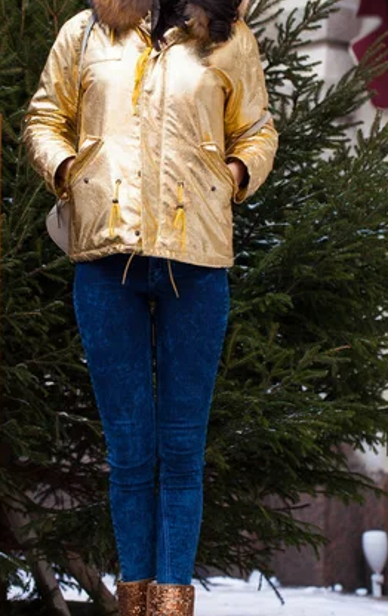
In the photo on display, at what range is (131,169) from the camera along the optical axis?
6.08 m

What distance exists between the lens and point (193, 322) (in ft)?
20.3

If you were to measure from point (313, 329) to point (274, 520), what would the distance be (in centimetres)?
65

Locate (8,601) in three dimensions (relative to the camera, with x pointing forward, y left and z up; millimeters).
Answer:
(9155, 627, -991)

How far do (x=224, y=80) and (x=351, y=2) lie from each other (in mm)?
8290

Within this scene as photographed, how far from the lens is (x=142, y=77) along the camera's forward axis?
621cm

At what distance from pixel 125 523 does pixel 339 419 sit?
2.20 m

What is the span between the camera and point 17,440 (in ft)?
26.1

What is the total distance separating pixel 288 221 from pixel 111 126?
239 cm

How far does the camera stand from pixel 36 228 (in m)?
8.07

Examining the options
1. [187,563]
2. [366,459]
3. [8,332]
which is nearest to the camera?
[187,563]

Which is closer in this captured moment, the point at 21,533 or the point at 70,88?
the point at 70,88

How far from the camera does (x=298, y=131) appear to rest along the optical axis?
9.01 m

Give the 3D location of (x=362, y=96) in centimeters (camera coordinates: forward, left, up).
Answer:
(973, -60, 76)

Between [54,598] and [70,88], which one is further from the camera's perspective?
[54,598]

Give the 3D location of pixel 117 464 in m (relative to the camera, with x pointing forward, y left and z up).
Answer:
(6.31, 0.18, -0.36)

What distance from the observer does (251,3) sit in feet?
29.7

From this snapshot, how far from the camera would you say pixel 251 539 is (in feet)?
30.0

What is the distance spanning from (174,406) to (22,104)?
237 centimetres

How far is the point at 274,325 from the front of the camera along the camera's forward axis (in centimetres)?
818

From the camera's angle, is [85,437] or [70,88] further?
[85,437]

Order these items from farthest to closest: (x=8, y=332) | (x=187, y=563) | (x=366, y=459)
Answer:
1. (x=366, y=459)
2. (x=8, y=332)
3. (x=187, y=563)

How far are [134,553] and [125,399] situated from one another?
369 millimetres
